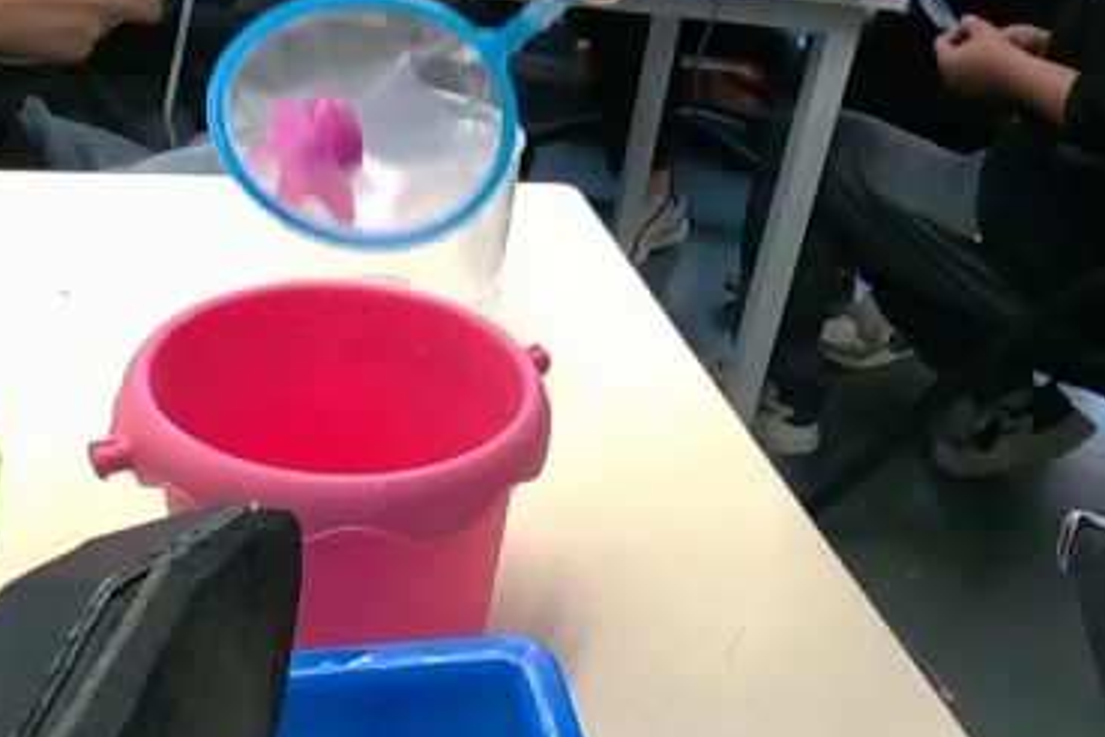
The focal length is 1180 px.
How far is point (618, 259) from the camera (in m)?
0.575
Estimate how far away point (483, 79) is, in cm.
32.7
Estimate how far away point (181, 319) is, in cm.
29.4
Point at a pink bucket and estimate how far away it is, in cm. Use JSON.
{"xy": [432, 390], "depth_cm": 32.4}
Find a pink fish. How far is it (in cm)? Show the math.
Pixel: (312, 145)
Endpoints: (299, 204), (316, 100)
Apparent size = sqrt((316 - 299)**2 + (204 - 100)**2) = 105 px
Actual size ~ 2.9 cm
Depth = focal length * actual size / apparent size = 1180 * 2.9 / 105 = 32.6 cm
